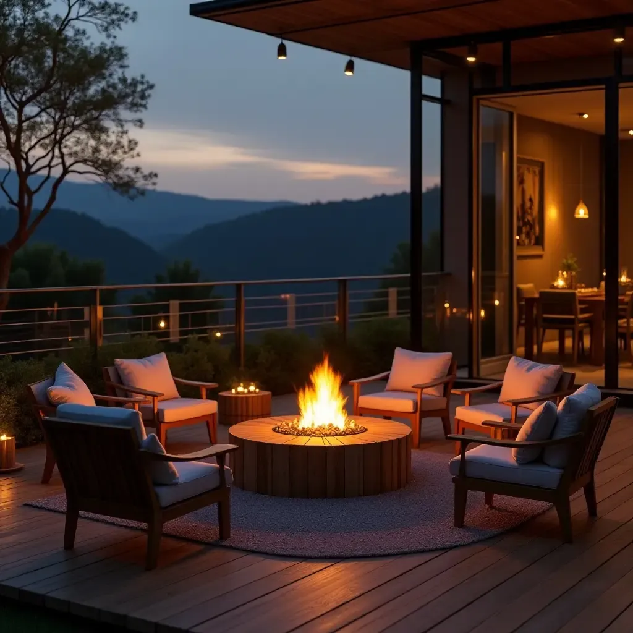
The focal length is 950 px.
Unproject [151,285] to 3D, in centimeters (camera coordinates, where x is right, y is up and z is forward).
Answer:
(-144, 27, 827)

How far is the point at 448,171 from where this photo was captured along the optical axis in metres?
10.0

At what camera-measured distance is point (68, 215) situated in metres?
23.1

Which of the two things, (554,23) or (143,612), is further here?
(554,23)

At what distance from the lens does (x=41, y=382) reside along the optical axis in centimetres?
577

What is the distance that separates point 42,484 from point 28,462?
2.45 ft

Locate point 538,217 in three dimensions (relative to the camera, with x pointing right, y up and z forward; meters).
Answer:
(2.56, 1.14, 10.92)

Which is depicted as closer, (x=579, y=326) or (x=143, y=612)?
(x=143, y=612)

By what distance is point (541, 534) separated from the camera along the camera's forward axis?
474 centimetres

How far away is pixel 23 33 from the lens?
17281 mm

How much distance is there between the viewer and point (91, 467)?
436cm

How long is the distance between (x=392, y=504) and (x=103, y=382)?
3.40 m

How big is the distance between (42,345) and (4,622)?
672cm

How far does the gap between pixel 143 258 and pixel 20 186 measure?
661 centimetres

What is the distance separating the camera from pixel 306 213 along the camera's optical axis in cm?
2386

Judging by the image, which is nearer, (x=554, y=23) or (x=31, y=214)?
(x=554, y=23)

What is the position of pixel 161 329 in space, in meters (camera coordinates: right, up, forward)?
(-1.50, -0.13, 9.16)

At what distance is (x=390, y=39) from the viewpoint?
29.8 ft

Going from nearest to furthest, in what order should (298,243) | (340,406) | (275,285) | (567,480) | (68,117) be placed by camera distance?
(567,480), (340,406), (275,285), (68,117), (298,243)

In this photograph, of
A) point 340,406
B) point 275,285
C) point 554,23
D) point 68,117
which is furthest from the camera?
point 68,117

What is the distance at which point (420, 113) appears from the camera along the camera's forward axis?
31.4ft

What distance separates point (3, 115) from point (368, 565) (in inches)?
617

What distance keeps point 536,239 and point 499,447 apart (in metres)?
6.31
